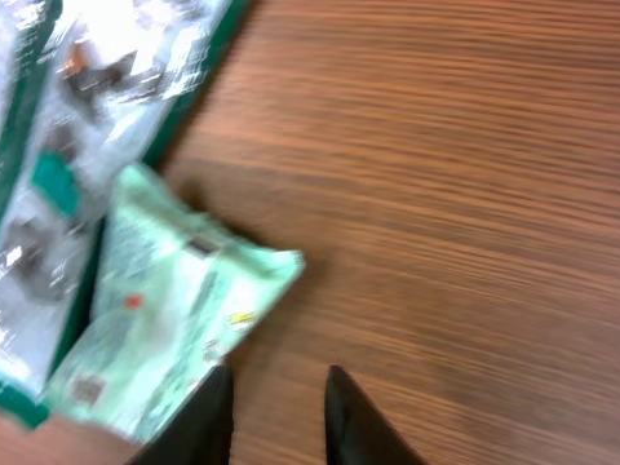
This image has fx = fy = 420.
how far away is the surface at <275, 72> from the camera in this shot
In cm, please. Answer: 16.8 cm.
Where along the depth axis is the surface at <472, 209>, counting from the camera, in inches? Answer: 6.4 in.
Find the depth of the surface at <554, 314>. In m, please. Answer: 0.163 m.
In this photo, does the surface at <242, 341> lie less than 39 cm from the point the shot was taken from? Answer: Yes.
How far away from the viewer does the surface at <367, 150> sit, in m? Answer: 0.166 m.
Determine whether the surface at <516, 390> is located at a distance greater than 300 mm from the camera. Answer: No.
